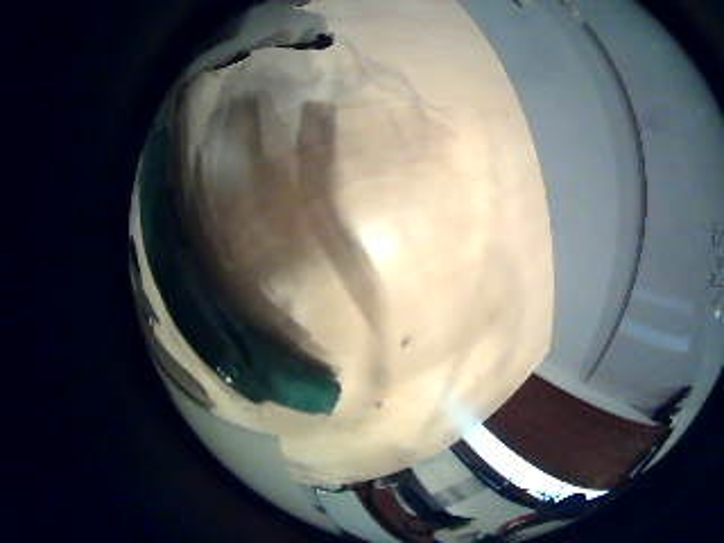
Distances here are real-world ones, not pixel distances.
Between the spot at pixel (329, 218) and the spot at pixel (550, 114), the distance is 17.9 inches.
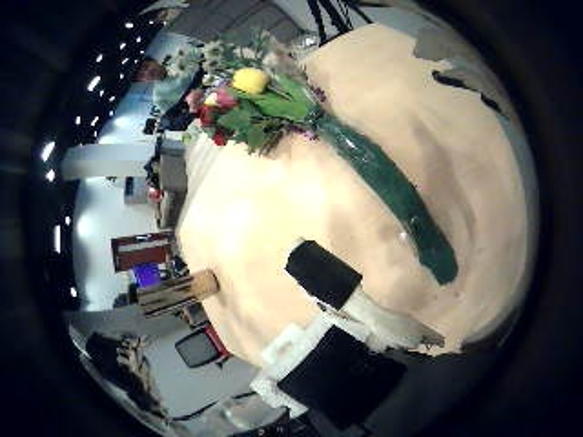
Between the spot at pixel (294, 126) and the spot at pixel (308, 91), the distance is 2.8 inches.
